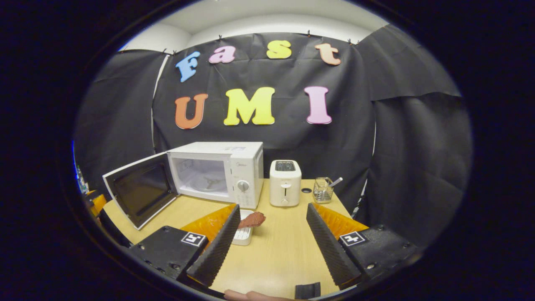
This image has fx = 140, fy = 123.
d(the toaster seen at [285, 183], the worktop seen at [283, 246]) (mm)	269
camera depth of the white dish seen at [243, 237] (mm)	300
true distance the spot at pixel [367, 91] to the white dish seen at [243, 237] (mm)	1216
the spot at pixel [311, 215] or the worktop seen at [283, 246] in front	spot at pixel [311, 215]
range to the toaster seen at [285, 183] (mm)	500
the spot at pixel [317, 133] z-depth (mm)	841
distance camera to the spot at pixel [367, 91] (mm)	708
